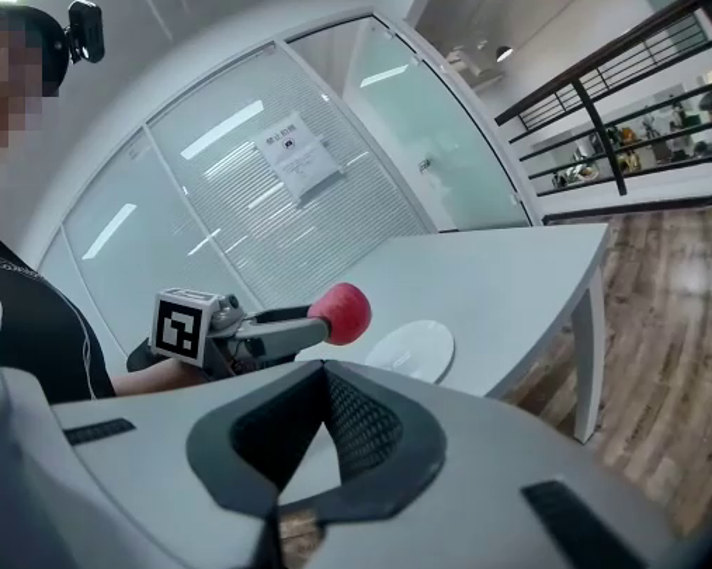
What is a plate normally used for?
Serving or holding food
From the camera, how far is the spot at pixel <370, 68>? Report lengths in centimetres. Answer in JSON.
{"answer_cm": 125.3}
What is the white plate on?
The white table
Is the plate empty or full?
The plate is empty.
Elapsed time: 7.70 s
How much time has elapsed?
The elapsed time is 7.70 s.
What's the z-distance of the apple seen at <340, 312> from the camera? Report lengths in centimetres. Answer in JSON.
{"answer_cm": 22.9}
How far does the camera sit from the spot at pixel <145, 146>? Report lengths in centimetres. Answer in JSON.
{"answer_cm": 81.3}
